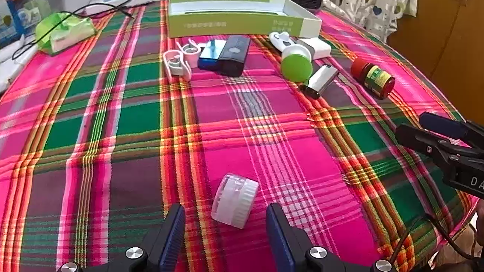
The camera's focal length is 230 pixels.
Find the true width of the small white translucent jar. 0.019 m
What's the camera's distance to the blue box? 0.221 m
